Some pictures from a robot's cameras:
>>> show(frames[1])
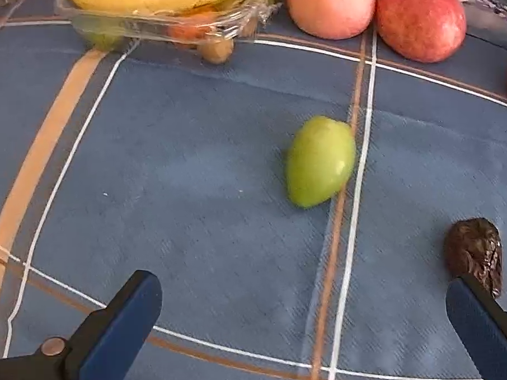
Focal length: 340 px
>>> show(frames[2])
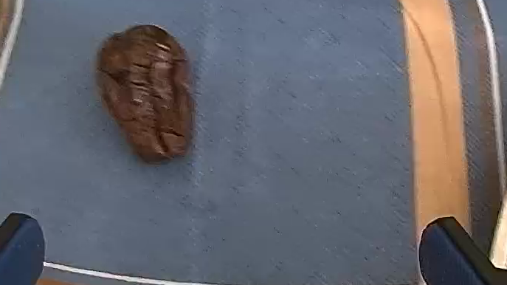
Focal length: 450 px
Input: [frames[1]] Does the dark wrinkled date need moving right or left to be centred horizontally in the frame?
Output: left
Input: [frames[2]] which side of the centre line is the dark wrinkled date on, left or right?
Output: left
